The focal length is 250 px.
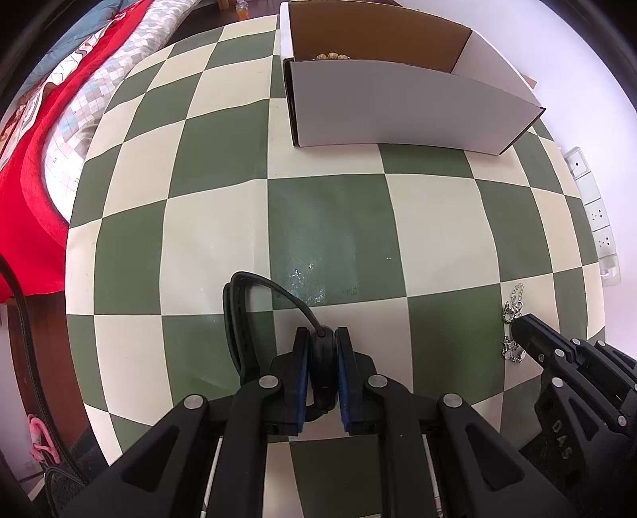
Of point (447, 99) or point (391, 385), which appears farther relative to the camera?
point (447, 99)

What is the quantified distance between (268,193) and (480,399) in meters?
0.188

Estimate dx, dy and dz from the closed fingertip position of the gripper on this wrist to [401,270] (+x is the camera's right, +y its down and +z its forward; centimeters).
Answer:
(4.6, -3.5, 0.1)

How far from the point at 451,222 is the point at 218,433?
16.2 cm

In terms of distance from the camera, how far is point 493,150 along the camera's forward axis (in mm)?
143

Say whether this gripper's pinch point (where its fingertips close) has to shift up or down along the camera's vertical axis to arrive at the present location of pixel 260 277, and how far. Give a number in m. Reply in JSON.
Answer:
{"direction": "up", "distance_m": 0.031}

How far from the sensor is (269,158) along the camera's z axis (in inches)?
5.58

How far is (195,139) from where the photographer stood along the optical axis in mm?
145

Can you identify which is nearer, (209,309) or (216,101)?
(209,309)

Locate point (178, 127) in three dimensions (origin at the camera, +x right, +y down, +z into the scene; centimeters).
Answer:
(-11.4, -11.5, 14.8)

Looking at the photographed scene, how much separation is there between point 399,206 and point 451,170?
0.056 metres

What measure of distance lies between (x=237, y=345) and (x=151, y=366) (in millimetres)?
68

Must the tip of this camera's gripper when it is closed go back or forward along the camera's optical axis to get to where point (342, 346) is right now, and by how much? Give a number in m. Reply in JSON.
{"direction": "back", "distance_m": 0.030}

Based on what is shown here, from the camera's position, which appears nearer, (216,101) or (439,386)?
(439,386)

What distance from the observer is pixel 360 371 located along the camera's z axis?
8.6cm

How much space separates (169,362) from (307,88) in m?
0.168

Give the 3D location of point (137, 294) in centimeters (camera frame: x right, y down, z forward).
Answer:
(-11.8, 1.6, 12.5)

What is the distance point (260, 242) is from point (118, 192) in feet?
0.446

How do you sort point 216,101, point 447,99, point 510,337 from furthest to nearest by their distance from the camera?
point 216,101
point 510,337
point 447,99

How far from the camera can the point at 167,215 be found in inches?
5.29

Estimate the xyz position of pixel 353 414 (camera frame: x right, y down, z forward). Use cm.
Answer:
(1.0, 4.5, 6.6)

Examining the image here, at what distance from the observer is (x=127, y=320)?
0.122 m

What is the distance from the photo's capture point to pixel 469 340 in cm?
12.5

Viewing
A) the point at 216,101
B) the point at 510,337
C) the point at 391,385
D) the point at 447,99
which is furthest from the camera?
the point at 216,101

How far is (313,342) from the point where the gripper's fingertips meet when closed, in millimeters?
25

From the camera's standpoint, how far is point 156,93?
158 millimetres

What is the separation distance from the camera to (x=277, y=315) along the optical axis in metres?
0.126
